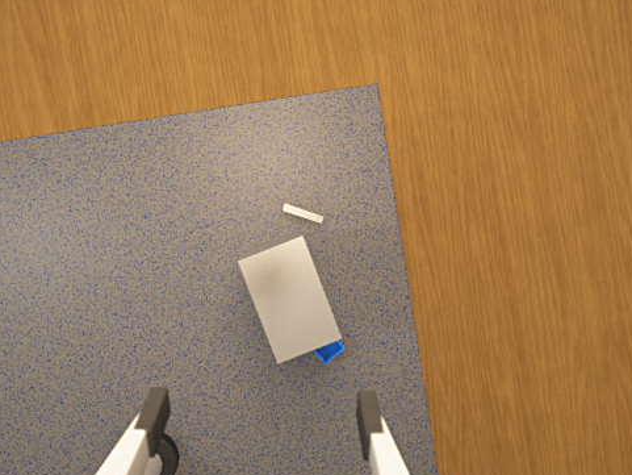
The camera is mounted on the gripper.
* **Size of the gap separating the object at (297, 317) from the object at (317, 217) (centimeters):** 2.5
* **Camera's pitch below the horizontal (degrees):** 84
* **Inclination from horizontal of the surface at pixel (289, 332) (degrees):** 0
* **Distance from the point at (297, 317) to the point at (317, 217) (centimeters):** 23.9
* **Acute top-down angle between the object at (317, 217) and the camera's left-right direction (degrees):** 18
